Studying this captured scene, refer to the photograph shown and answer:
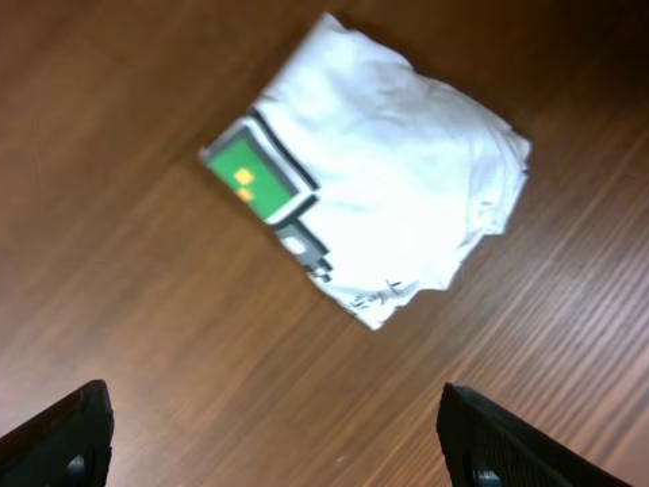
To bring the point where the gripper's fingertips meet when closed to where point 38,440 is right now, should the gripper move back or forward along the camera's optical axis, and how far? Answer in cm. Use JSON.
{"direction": "back", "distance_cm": 3.2}

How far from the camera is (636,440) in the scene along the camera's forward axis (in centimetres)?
36.9

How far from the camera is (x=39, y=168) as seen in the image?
289mm

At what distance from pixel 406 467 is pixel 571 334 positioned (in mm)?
164

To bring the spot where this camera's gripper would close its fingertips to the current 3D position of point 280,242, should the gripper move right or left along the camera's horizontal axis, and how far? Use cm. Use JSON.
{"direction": "left", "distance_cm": 2.4}

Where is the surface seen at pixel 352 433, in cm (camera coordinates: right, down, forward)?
(2.0, 14.2, 33.0)

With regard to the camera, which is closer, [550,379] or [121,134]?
[121,134]

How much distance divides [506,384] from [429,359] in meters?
0.065

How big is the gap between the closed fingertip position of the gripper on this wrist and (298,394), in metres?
0.241

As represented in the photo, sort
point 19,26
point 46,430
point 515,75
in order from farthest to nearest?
point 515,75 → point 19,26 → point 46,430

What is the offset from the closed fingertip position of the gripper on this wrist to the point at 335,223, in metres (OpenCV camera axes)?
(0.016, -0.048, 0.200)

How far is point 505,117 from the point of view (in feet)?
1.132

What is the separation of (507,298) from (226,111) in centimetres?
25.3

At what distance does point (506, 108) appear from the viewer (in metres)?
0.345

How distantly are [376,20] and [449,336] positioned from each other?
0.793 feet

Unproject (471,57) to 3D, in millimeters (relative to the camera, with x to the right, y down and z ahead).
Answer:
(110, -140, 340)

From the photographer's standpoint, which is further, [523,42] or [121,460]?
[523,42]

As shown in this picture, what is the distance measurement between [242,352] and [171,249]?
0.297ft

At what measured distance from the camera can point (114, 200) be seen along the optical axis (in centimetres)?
29.8

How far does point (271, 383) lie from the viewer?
1.047 feet

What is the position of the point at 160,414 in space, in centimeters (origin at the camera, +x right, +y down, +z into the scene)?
(-11.9, 12.3, 30.6)

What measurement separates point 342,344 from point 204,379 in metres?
0.104

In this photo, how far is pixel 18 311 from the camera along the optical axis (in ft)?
0.944

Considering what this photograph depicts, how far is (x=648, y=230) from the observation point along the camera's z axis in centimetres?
36.7

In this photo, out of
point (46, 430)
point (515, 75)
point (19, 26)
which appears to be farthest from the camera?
point (515, 75)

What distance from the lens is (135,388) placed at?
0.303 m
